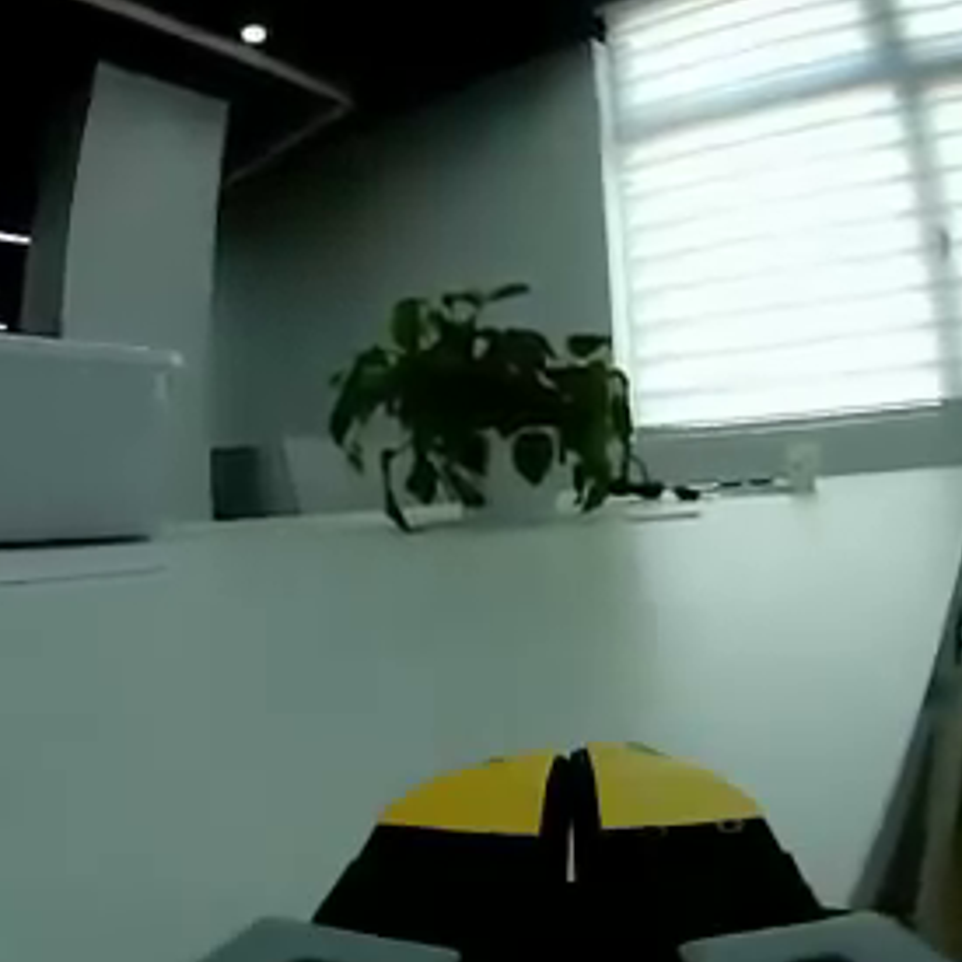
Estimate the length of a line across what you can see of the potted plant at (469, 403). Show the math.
Physical span ≈ 41.1 cm
Endpoints: (329, 417), (628, 389)
Apparent span = √((628 - 329)² + (417 - 389)²) = 300 px
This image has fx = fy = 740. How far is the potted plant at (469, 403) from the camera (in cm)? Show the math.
Depth = focal length · physical span / apparent span = 740 · 41.1 / 300 = 101.4 cm
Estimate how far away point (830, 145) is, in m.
2.512
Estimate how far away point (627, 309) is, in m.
2.928
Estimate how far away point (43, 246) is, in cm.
275.0
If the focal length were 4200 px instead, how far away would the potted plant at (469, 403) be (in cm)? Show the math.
Depth = focal length · physical span / apparent span = 4200 · 41.1 / 300 = 575.4 cm
